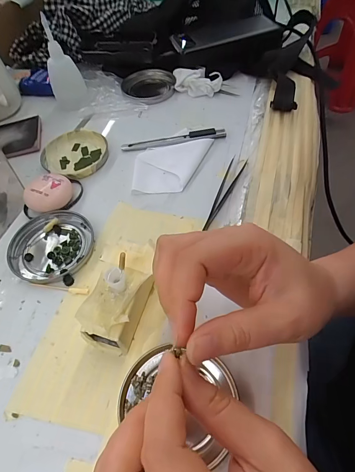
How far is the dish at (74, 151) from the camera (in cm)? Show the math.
Opposite edges: (40, 154), (108, 154)
Actual span: about 8.2 cm
Span in pixels = 108 - 40 = 68 px
Focal length: about 310 px
Distance from the camera = focal length * actual span / span in pixels = 310 * 8.2 / 68 = 37.4 cm
